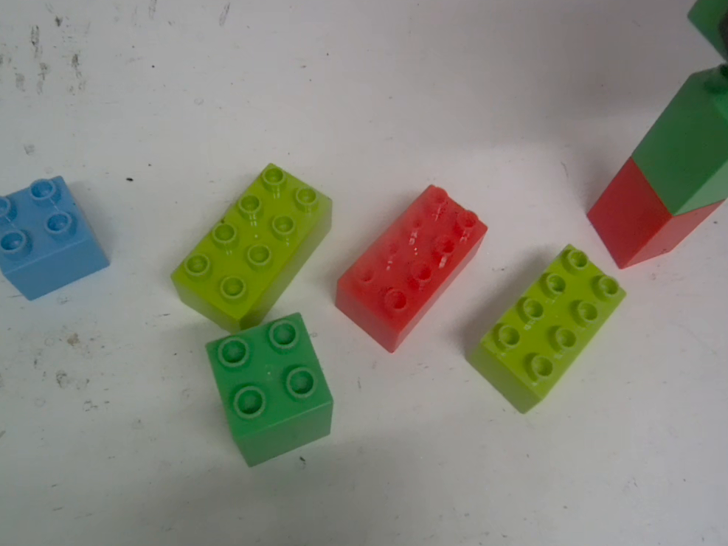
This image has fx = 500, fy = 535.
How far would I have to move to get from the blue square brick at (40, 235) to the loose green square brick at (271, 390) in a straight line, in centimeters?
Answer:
11 centimeters
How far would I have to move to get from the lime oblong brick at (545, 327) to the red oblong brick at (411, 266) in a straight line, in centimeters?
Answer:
6 centimeters
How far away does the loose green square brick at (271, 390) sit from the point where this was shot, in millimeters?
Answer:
152 millimeters
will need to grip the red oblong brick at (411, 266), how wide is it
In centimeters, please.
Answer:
3 centimeters
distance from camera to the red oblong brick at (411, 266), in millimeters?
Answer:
196 millimeters
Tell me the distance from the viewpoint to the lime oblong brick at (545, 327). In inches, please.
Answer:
8 inches
